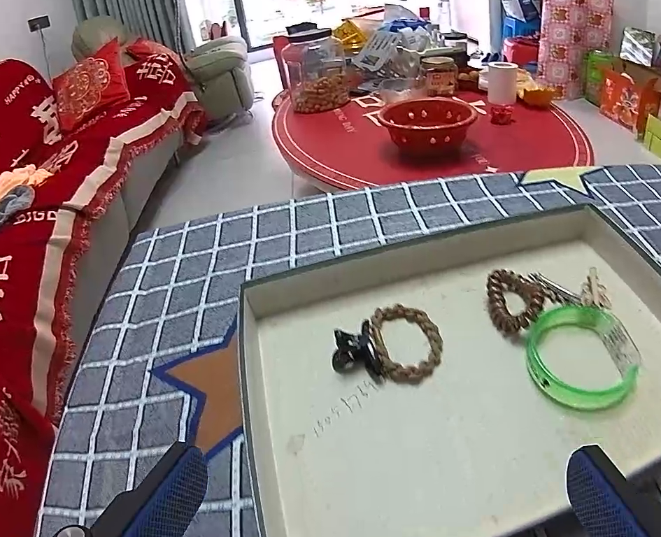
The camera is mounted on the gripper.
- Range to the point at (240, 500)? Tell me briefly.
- About 21.3 centimeters from the camera.
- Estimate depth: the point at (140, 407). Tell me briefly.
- Roughly 27.7 centimeters.
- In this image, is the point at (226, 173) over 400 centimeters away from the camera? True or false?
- false
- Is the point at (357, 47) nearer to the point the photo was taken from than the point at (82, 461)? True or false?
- false
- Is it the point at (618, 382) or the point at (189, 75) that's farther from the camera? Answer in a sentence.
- The point at (189, 75) is farther.
